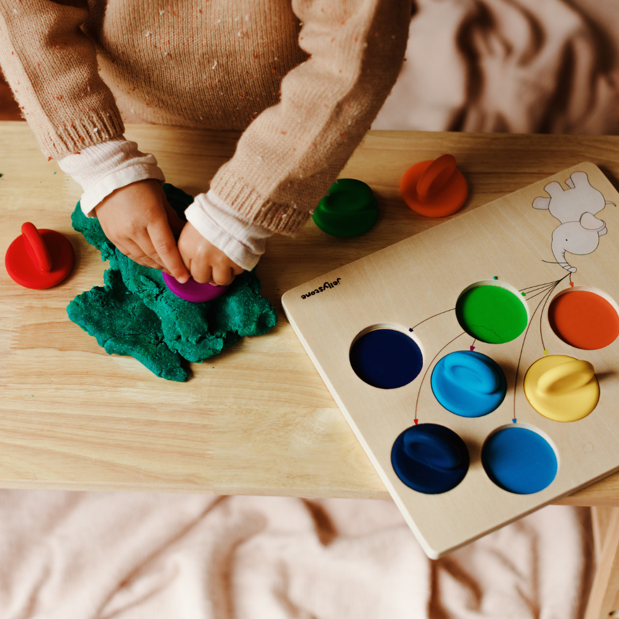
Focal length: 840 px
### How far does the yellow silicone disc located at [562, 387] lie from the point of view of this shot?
roughly 63.6 centimetres

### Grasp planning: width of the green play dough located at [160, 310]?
roughly 15.9 centimetres

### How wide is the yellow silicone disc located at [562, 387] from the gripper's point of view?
roughly 5.9 centimetres

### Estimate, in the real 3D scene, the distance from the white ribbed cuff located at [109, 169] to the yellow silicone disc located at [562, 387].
roughly 39.3 centimetres

